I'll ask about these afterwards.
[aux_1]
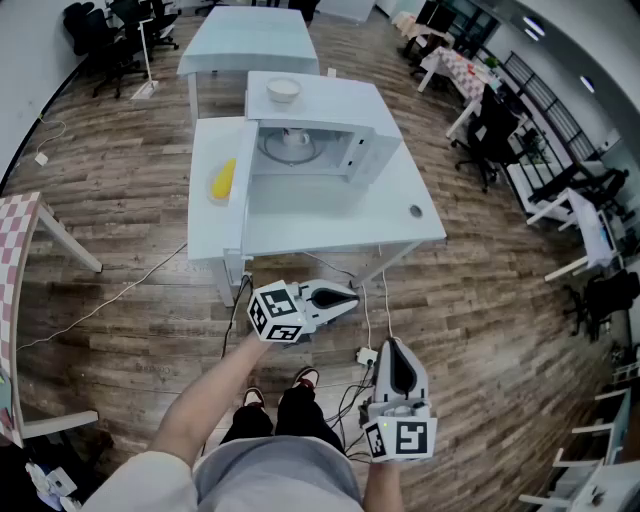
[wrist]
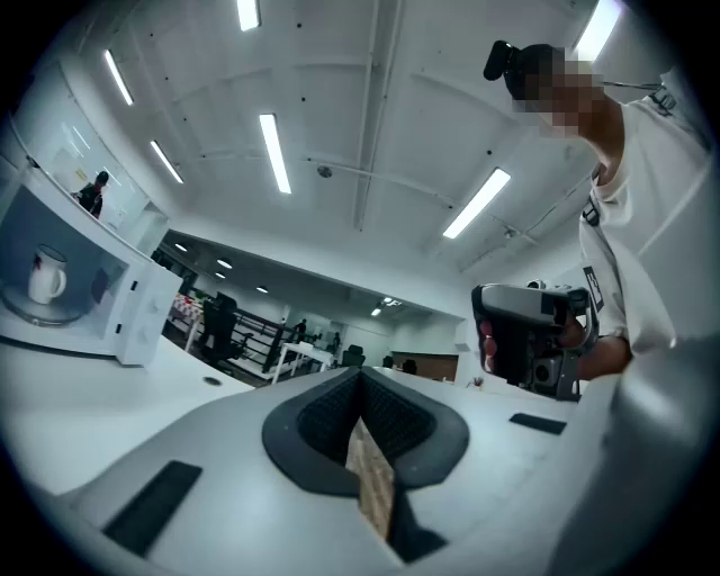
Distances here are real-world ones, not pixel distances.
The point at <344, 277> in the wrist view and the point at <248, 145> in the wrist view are 3.28m apart.
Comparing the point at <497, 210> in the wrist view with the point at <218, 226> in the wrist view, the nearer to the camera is the point at <497, 210> in the wrist view.
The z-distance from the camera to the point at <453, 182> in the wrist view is 2.16m.
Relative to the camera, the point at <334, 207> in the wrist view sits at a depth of 3.40m.
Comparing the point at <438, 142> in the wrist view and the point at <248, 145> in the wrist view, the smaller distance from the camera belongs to the point at <438, 142> in the wrist view.
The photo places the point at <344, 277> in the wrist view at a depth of 3.35m.
